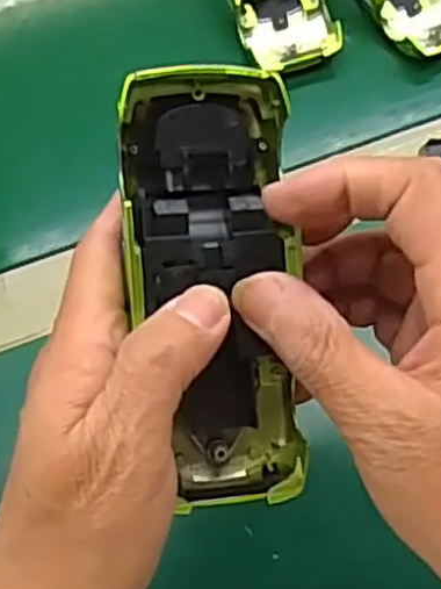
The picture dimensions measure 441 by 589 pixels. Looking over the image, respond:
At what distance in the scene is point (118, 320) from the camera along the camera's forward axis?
24.4cm

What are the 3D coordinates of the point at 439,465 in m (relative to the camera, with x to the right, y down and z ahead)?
(0.057, 0.044, 0.215)

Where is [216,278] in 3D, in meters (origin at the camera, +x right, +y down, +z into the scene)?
(-0.001, -0.005, 0.249)

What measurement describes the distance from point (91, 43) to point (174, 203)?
0.265 metres

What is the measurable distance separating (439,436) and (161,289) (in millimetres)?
90

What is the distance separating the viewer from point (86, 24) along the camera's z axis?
48.3 cm

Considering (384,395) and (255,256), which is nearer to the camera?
(384,395)

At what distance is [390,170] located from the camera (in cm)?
23.2

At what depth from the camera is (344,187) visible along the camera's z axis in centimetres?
23.5

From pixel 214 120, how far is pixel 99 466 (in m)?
0.110

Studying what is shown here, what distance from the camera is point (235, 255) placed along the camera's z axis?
0.254 m

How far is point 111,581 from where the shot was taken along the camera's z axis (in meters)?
0.218

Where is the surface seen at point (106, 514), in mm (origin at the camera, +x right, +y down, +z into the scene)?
(-30, 57, 215)

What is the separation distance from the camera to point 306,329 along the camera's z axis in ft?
0.773

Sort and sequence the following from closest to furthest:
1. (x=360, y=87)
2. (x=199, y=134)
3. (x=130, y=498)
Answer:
(x=130, y=498)
(x=199, y=134)
(x=360, y=87)

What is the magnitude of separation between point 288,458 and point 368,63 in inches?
11.33

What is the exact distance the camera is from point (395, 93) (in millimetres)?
470

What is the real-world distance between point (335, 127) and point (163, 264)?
0.807 feet

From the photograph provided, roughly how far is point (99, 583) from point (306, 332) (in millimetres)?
88

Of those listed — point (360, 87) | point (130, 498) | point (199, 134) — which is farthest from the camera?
point (360, 87)

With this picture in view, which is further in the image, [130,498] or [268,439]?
[268,439]

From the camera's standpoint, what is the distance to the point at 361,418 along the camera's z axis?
0.735 ft

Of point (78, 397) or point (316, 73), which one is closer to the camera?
point (78, 397)
